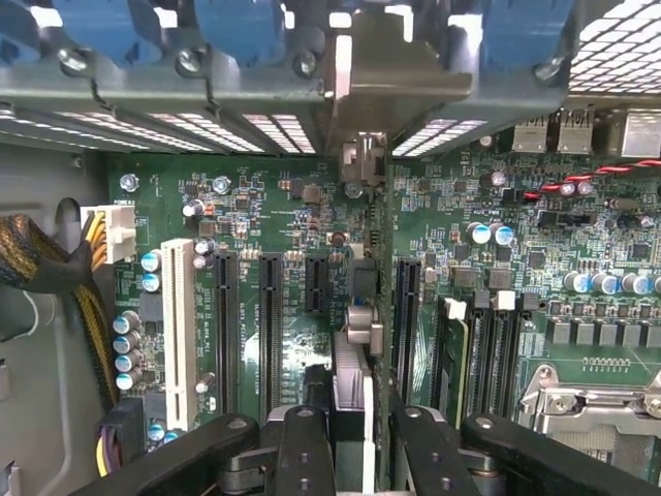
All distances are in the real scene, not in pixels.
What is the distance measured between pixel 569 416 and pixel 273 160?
0.18 m

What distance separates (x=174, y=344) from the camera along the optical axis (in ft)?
0.59

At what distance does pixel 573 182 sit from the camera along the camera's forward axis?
167mm

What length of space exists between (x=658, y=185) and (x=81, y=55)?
0.21 m

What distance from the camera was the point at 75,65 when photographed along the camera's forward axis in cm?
6.9

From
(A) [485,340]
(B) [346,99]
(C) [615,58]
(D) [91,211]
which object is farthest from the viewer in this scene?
(A) [485,340]

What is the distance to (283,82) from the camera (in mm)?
70

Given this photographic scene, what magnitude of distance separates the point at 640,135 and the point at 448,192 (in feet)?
0.23

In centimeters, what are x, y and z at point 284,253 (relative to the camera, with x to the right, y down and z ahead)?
(-2.0, 0.0, 18.4)

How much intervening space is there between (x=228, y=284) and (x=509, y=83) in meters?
0.14

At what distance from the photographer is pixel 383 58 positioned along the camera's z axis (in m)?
0.07

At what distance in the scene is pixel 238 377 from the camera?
192 mm

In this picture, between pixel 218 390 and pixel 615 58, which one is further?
pixel 218 390

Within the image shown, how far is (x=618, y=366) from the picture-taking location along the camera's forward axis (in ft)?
0.61

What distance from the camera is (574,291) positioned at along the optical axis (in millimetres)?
184

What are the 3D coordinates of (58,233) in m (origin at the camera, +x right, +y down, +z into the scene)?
(-0.109, -0.008, 0.162)

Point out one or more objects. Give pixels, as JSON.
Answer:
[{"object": "gpu", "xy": [355, 341]}]

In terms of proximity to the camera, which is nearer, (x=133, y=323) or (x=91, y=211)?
(x=91, y=211)
